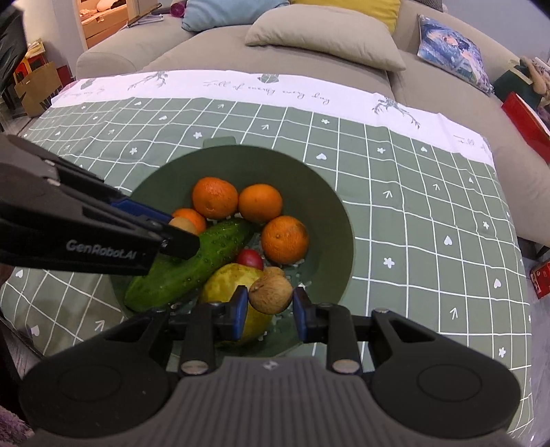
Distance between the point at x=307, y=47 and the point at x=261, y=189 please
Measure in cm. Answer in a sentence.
It comes to 56.4 cm.
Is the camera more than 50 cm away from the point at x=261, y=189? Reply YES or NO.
NO
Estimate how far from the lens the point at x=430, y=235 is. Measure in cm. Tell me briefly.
Approximately 28.5 cm.
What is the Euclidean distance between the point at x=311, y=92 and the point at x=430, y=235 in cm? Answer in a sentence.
My estimate is 35.6 cm.
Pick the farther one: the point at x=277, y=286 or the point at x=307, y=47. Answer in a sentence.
I'd go with the point at x=307, y=47.
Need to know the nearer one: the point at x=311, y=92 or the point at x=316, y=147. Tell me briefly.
Going with the point at x=316, y=147.
